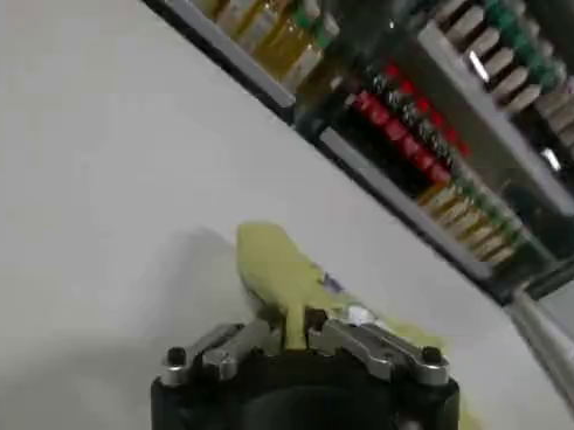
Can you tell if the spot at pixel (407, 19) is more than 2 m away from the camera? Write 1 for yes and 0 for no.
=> 0
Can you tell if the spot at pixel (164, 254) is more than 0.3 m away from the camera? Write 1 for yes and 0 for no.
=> 0
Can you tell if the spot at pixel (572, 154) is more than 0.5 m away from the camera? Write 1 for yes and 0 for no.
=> 1
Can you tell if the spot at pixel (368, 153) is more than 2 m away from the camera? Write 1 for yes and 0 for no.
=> 0
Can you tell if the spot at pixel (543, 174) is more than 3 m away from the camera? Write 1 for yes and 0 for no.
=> 0
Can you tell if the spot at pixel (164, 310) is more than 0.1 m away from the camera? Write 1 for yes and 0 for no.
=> 1
